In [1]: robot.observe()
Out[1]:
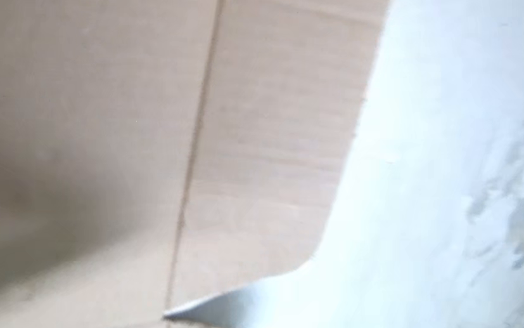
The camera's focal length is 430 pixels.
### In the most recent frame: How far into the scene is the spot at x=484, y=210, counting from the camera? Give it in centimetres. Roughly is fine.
around 23 cm

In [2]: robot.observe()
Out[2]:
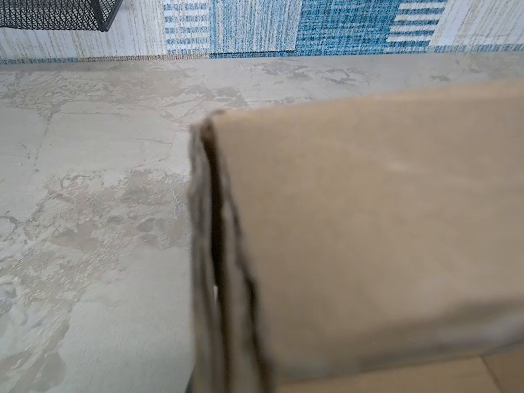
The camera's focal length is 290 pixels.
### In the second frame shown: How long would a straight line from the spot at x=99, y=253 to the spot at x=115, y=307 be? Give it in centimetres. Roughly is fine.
around 4 cm

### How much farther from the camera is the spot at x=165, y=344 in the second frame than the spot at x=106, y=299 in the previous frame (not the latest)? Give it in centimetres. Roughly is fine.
4 cm

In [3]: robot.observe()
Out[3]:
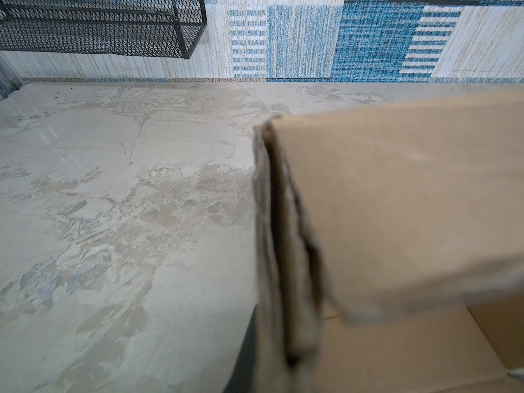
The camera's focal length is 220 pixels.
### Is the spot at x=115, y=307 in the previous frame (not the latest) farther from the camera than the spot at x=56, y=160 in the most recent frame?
no

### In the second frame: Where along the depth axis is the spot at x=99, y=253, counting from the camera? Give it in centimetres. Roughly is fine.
around 20 cm

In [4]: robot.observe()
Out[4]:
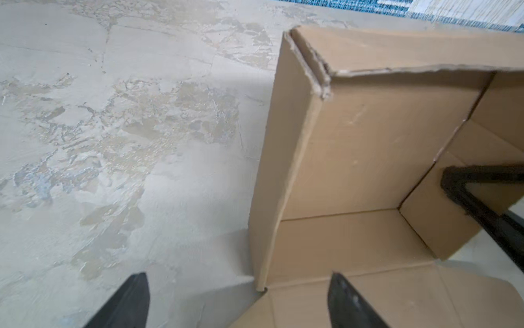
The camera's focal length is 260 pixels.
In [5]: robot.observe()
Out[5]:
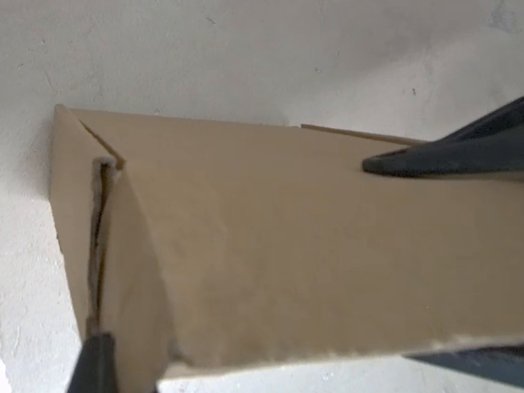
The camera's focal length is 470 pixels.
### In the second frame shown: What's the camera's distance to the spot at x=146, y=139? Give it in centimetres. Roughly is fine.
around 29 cm

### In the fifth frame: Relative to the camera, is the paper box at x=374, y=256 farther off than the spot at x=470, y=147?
no

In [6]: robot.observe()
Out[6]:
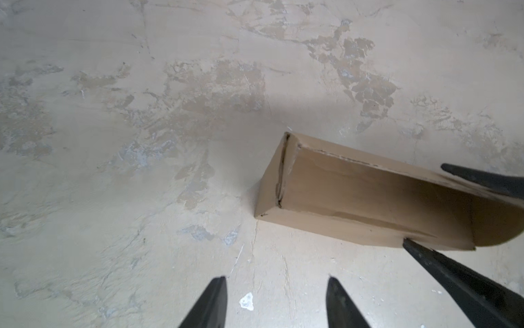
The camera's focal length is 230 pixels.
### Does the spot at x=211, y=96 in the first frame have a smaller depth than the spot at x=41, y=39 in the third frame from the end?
yes

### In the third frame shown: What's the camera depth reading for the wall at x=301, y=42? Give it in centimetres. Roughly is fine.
around 40 cm

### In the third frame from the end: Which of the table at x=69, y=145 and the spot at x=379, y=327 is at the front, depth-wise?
the spot at x=379, y=327

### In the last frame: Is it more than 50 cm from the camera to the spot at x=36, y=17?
no

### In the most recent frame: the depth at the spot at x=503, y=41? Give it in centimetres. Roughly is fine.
around 45 cm

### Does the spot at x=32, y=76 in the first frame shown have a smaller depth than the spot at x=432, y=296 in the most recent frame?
yes

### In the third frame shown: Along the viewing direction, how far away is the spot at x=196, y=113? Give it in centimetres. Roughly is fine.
around 34 cm

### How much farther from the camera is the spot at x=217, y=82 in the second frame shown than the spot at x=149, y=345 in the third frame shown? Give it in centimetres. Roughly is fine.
21 cm

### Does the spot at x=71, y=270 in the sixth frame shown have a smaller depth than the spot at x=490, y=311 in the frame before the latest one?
no

